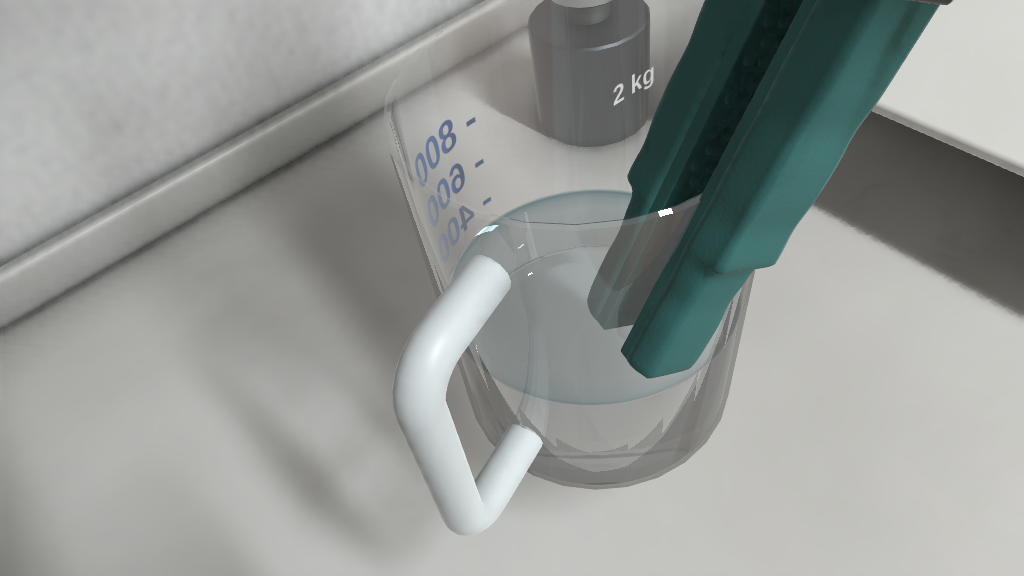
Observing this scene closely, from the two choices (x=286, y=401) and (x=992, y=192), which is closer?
(x=286, y=401)

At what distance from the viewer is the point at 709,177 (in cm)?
17.7

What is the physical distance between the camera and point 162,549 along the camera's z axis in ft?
1.073

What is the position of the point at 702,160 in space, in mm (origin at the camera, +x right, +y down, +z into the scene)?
(42, -28, 172)

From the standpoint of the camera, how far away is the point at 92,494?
1.145 feet

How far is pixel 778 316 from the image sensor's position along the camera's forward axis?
1.197ft

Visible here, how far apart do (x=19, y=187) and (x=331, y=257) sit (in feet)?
0.525

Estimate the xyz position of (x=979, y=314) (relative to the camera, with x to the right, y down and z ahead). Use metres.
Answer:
(0.209, 0.012, 0.351)

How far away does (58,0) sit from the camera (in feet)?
1.213

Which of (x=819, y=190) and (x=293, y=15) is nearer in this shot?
(x=819, y=190)

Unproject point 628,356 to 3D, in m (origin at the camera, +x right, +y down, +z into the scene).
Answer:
(0.029, 0.017, 0.193)

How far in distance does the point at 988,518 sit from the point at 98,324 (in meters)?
0.422

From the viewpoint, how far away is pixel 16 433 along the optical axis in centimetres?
37.7

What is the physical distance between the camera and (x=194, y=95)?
43.7cm

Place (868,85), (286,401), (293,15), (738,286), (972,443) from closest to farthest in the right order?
(868,85)
(738,286)
(972,443)
(286,401)
(293,15)

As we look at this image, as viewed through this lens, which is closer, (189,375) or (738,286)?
(738,286)

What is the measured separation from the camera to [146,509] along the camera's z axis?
34.1 cm

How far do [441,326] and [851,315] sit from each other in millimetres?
255

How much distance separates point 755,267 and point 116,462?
312mm

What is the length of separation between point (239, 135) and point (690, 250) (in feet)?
1.199

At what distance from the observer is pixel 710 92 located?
162 mm

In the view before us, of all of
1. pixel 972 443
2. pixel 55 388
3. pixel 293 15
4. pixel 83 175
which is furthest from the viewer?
pixel 293 15

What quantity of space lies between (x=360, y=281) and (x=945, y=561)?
0.289m
